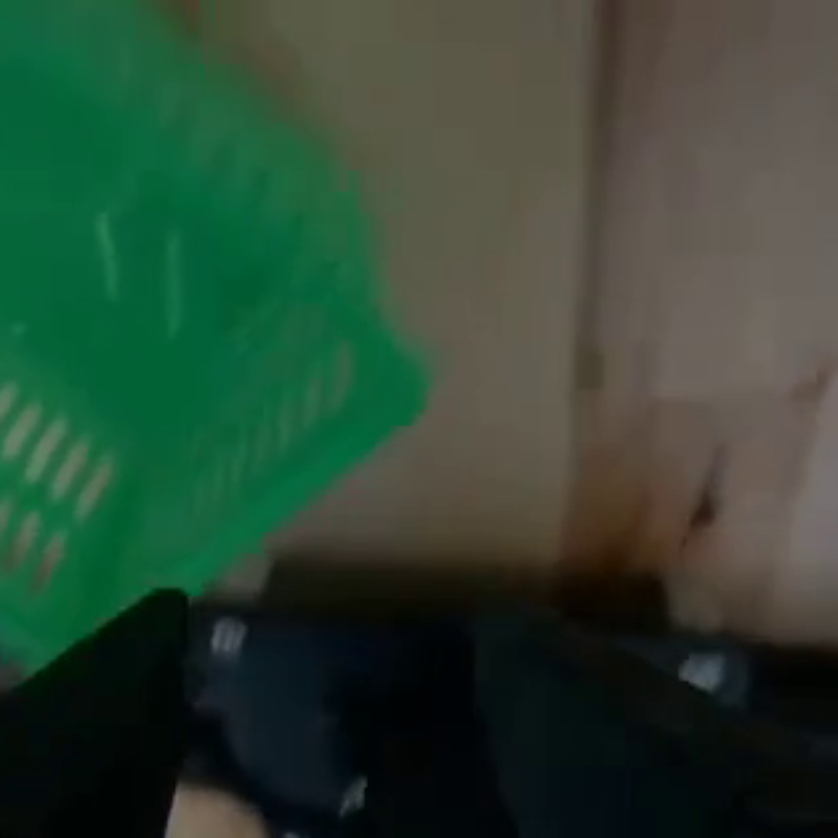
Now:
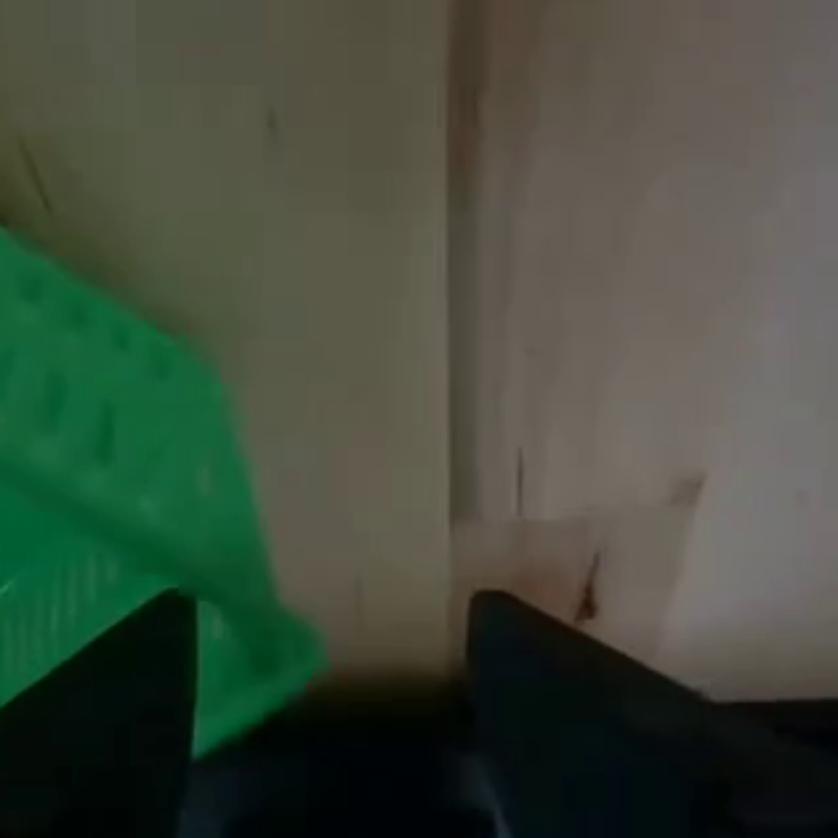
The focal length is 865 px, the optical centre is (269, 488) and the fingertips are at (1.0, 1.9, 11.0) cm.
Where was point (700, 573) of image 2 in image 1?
[824, 488]
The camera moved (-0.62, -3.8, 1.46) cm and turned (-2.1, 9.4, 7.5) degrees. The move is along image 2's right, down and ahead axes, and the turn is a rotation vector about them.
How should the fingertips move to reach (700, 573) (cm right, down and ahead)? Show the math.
Same point in image 1: (824, 488)
Lens distortion: small
Corrected for the turn = (824, 488) rotated by (2.1, -9.4, -7.5) degrees = (636, 400)
Parallax in y = 400 - 573 = -173 px
Pixels from centre = 400 - 488 = -88 px
Depth = (focal length * move down - pixels from centre * move ahead) / parallax = (865 * (-3.8) - (-88) * 1.46) / (-173) = (-3287 - (-128.48)) / (-173) = -3158.52 / (-173) = 18.3 cm
Right of the camera = (x - centre x) * depth / focal length = (700 - 269) * 18.3 / 865 = 9.1 cm
Down from the camera = (y - centre y) * depth / focal length = (573 - 488) * 18.3 / 865 = 1.8 cm
From the fingertips = (right, down, depth) - fingertips = (9.1, 1.8, 18.3) - (1.0, 1.9, 11.0) = (8.1, -0.1, 7.3) cm
Would closing now pinch that exact spot? no
